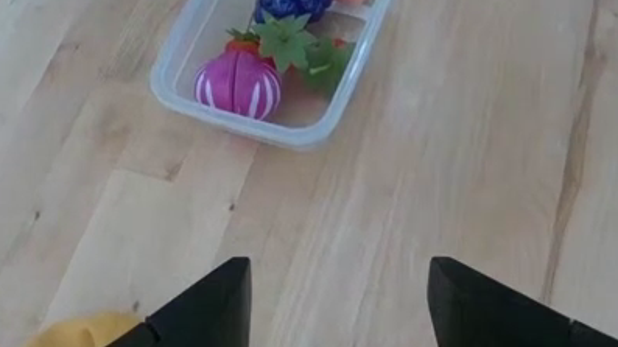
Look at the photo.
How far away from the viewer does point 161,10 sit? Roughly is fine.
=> 40 cm
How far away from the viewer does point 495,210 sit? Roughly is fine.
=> 30 cm
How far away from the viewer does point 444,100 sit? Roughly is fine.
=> 33 cm
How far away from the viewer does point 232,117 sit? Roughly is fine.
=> 29 cm
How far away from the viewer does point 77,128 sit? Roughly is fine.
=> 36 cm
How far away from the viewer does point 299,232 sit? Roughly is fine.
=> 31 cm
